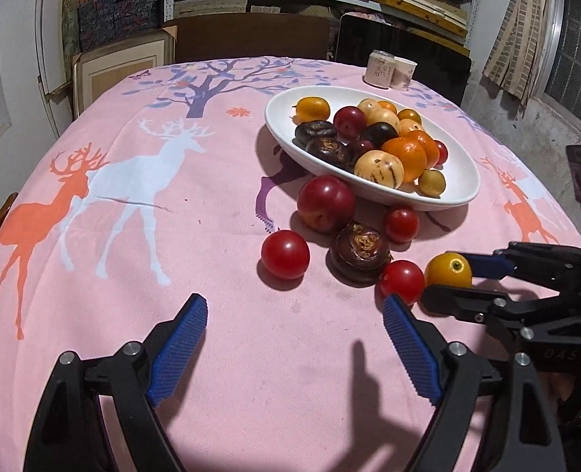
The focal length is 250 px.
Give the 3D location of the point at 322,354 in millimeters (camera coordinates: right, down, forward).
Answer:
(17, 65, 128)

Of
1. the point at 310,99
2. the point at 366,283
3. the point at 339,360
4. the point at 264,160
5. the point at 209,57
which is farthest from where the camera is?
the point at 209,57

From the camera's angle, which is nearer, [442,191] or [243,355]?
[243,355]

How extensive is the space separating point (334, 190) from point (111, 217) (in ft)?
0.580

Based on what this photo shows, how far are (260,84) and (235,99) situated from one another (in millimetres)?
110

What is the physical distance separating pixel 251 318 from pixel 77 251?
147 millimetres

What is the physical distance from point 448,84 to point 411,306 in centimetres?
182.1

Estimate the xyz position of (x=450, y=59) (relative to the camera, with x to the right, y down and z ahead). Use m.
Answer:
(1.034, -1.140, 1.096)

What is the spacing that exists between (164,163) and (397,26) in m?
1.692

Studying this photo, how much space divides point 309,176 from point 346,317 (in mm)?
136

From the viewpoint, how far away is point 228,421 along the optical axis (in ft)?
0.316

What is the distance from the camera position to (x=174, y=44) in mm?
917

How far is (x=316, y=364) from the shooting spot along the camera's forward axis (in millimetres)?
124

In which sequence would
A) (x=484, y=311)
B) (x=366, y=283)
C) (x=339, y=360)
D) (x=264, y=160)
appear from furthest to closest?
(x=264, y=160)
(x=366, y=283)
(x=339, y=360)
(x=484, y=311)

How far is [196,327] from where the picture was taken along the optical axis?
0.104m

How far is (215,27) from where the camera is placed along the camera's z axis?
92.7 centimetres

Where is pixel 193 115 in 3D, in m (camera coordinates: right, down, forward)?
(-0.133, -0.164, 0.300)

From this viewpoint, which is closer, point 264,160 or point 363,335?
point 363,335

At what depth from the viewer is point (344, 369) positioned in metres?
0.123

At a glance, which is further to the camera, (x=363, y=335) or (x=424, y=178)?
(x=424, y=178)

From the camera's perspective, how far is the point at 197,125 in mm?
277

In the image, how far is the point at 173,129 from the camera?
0.864ft

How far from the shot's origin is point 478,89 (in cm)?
117.3
